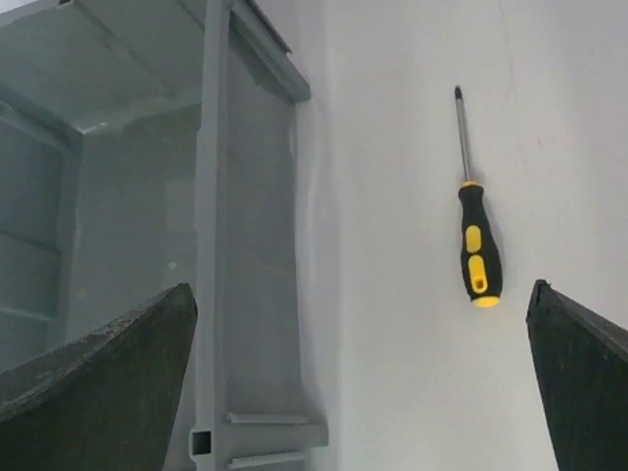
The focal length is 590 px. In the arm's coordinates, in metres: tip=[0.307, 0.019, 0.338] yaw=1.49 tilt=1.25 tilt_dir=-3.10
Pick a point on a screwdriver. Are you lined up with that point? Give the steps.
Screwdriver: at (479, 249)
Where the gripper would land if lowered straight down: (503, 390)
Error right in the picture ≈ -0.007 m
Error up in the picture ≈ 0.104 m
Picture right, in the arm's axes = (cos(yaw), sin(yaw)) = (cos(1.49), sin(1.49)) = (0.081, 0.997)
Picture up, in the arm's axes = (-sin(yaw), cos(yaw)) = (-0.997, 0.081)
Move = error right × picture right + error up × picture up = -0.007 × (0.081, 0.997) + 0.104 × (-0.997, 0.081) = (-0.104, 0.001) m
Goal = tip + move = (0.307, 0.019) + (-0.104, 0.001) = (0.203, 0.020) m
Distance to move = √((-0.104)² + 0.001²) = 0.104 m
Lined up (within 0.02 m)? 0.104 ≥ 0.02, so no
